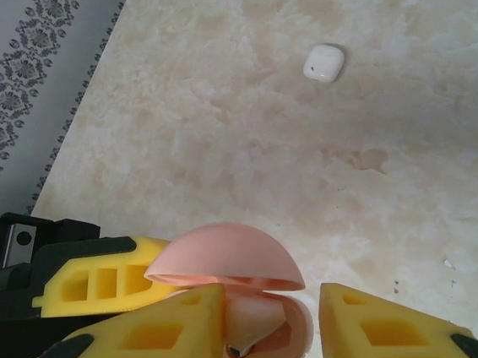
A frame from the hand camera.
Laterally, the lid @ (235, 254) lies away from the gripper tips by 1.1 cm to the left.
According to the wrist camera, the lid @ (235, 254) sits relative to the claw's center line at 0.9 cm up.
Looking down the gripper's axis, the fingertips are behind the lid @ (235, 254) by 0.9 cm.
